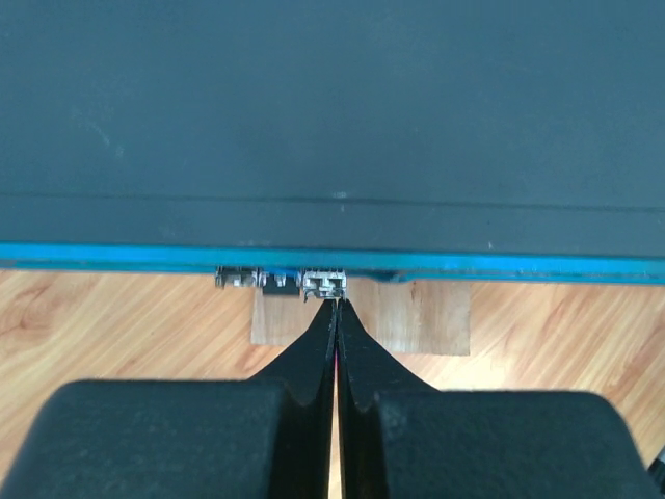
In camera coordinates, the point at (x=267, y=282) has a depth of 131 mm.
From the lens, the point at (x=394, y=27) is about 137 mm away.
Seen from the camera, the point at (x=62, y=421) lies at a depth of 32 mm.
Seen from the camera, the point at (x=59, y=253) lies at a depth of 123 mm.
The depth of the point at (x=550, y=30) is 138 mm.
distance from the point at (x=267, y=282) to the point at (x=62, y=421) is roughly 99 mm
